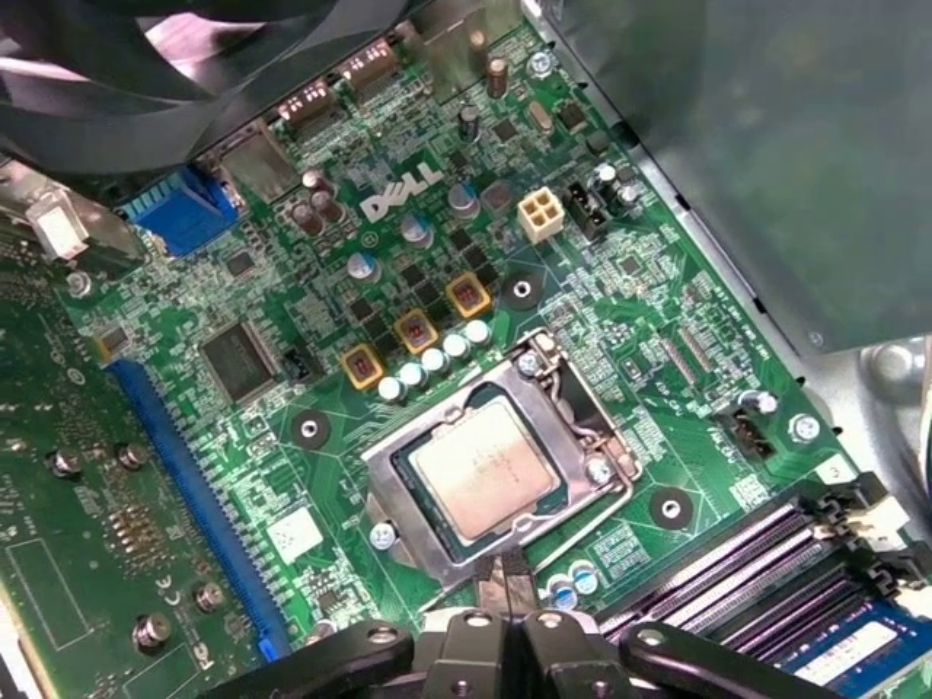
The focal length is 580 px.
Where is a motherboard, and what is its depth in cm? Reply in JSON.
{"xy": [455, 345], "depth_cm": 16.4}
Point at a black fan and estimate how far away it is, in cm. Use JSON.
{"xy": [118, 88], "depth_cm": 11.4}
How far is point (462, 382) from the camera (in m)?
0.17
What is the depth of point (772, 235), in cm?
15.1
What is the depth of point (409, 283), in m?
0.17
